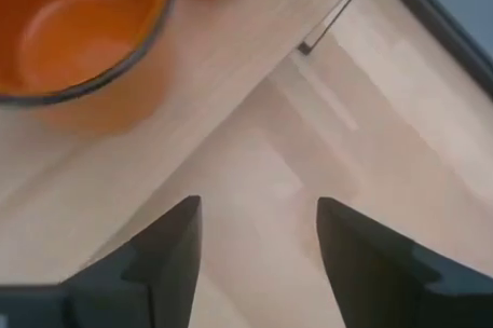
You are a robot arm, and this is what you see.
How far in front of the end effector tip, along its axis, is the orange mug at [29, 29] in centimeters?
=> Roughly 12.3 cm
The orange mug at [29, 29], left of the hand or right of it?
=> Left
For alignment with the orange mug at [29, 29], how much vertical motion in the tool frame does the gripper need in centimeters?
=> Up 5.4 cm
